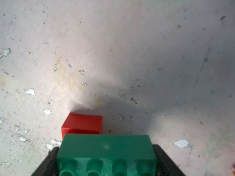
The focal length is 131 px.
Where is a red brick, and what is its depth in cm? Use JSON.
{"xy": [81, 124], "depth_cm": 11.1}
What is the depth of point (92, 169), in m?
0.074
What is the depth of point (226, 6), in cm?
8.8
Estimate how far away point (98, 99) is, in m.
0.118
